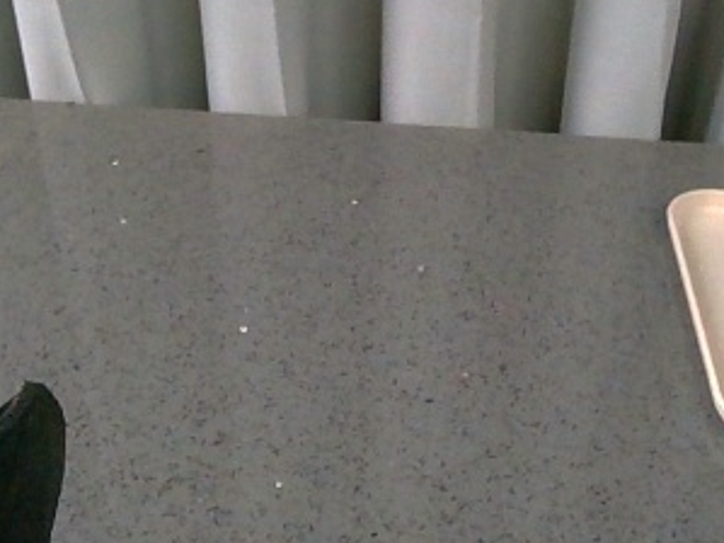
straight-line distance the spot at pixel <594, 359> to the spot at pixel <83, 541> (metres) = 0.251
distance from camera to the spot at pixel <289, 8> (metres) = 0.661
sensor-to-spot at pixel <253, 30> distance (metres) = 0.667
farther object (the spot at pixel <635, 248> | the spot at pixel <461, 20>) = spot at pixel <461, 20>
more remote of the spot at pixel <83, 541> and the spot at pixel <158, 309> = spot at pixel <158, 309>
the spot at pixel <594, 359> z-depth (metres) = 0.479
